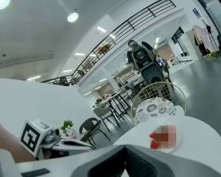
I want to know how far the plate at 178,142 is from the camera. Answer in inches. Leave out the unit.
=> 6.9
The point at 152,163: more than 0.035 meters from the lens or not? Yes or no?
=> yes
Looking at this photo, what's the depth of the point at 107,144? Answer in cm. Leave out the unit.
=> 171.9
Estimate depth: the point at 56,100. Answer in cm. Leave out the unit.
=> 296.4
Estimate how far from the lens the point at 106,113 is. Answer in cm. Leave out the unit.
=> 233.9
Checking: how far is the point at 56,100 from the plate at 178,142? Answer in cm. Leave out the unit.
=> 354.1
